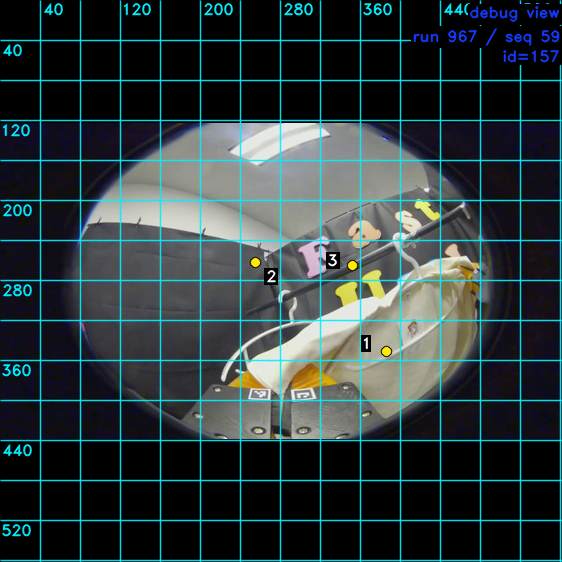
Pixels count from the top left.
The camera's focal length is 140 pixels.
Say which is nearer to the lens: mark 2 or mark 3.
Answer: Measured from the camera, the closer of mark 2 and mark 3 is mark 3.
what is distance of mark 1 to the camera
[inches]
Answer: In this image, the depth of mark 1 is roughly 4.6 inches.
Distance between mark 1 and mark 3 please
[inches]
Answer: The real-world distance between mark 1 and mark 3 is approximately 7.2 inches.
